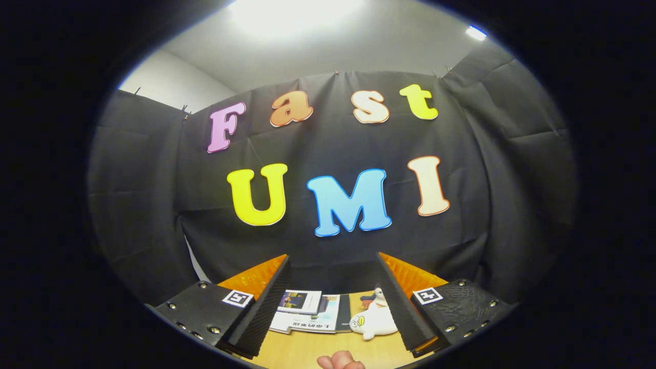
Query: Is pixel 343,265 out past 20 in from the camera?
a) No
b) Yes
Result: b
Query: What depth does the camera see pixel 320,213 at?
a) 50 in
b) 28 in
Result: b
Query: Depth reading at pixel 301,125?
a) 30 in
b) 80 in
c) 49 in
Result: a
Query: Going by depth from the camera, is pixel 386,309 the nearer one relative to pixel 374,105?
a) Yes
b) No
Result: a
